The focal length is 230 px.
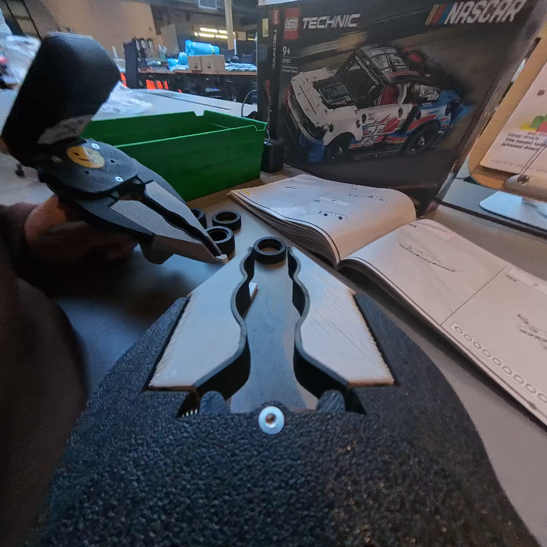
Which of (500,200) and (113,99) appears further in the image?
(113,99)

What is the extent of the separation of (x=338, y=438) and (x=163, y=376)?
48 mm

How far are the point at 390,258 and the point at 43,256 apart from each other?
0.360 meters

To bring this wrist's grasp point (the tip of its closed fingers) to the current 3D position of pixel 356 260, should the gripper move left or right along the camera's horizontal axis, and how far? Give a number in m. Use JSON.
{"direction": "right", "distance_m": 0.090}

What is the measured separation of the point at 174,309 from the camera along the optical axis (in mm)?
88

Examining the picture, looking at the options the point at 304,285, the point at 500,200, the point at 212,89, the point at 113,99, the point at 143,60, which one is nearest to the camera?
the point at 304,285

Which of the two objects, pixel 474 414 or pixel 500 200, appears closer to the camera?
pixel 474 414

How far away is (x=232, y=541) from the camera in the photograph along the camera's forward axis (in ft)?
0.120

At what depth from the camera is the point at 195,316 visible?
0.085 m

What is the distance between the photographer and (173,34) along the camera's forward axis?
440.8 centimetres

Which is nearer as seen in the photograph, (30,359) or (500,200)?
(30,359)

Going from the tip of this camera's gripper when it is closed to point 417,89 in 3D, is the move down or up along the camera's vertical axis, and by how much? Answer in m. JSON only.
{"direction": "up", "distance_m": 0.244}

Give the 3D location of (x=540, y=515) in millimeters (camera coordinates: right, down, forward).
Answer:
(149, 135, 128)

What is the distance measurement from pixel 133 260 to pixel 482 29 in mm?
481

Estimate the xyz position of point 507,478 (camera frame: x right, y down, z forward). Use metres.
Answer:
(0.143, 0.125, 0.140)

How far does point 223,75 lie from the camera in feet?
8.233

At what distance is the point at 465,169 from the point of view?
0.588 m

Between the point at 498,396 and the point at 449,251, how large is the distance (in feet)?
0.599

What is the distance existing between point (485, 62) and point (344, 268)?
0.928 ft

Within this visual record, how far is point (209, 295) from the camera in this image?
0.095 meters

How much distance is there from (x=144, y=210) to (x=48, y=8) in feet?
23.976

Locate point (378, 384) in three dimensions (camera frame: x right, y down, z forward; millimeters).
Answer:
(29, 31, 64)

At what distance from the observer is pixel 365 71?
1.194 feet

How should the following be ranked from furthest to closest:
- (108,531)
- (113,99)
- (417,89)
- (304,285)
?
(113,99) > (417,89) > (304,285) > (108,531)

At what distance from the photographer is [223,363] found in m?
0.068

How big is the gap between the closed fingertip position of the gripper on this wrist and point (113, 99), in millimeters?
749

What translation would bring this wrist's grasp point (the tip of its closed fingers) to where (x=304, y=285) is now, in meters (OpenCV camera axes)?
(0.014, 0.020, -0.051)
